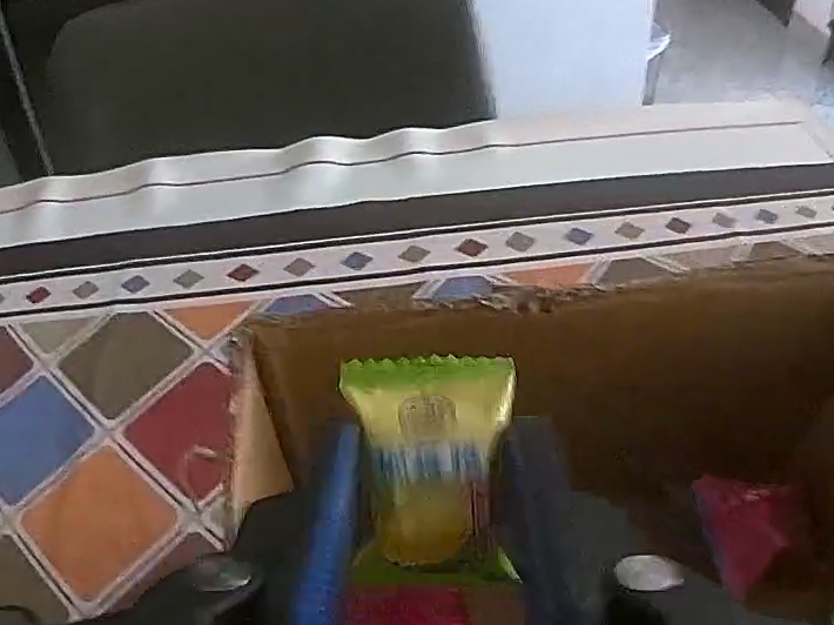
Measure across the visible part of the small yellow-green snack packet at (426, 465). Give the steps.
Actual size ≈ 3.7 cm
Opposite edges: (426, 357), (426, 568)
Apparent size = 568 - 357 = 211 px
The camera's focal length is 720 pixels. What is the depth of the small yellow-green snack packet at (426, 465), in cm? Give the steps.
Distance from the camera = focal length * actual size / apparent size = 720 * 3.7 / 211 = 12.6 cm
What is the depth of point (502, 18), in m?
1.30
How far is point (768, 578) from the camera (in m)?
0.26
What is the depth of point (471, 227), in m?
0.47
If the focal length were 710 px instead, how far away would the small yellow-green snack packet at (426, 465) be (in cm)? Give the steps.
Distance from the camera = focal length * actual size / apparent size = 710 * 3.7 / 211 = 12.5 cm
